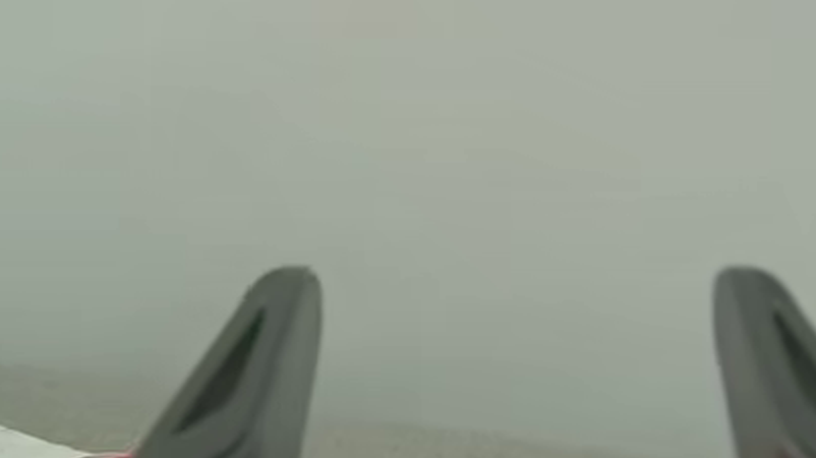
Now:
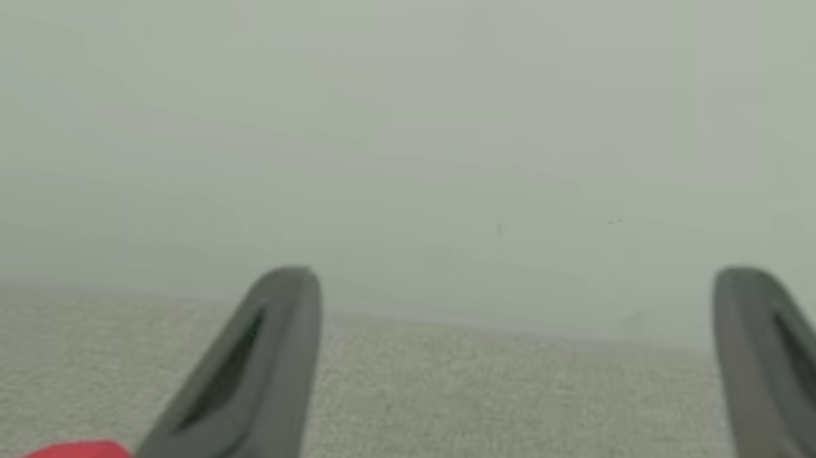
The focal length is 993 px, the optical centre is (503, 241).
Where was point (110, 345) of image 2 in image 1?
hidden
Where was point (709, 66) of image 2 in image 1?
[766, 191]
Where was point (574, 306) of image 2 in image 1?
[625, 418]
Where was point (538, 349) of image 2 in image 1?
out of view
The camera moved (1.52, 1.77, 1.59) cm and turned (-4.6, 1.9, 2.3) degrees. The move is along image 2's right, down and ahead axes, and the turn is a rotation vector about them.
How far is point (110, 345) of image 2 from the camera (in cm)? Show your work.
Same point in image 1: hidden, so can't triangulate
Estimated depth ≈ 40.5 cm
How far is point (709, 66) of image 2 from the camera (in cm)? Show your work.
Same point in image 1: (766, 191)
Lens distortion: small
Corrected for the turn = (766, 191) rotated by (4.6, -1.9, -2.3) degrees = (729, 101)
Disparity in y = 101 - 66 = 35 px
Pixels from centre = 101 - 241 = -140 px
Depth = (focal length × move down - pixels from centre × move ahead) / disparity = (993 × 1.77 - (-140) × 1.59) / 35 = (1757.61 - (-222.6)) / 35 = 1980.21 / 35 = 56.6 cm
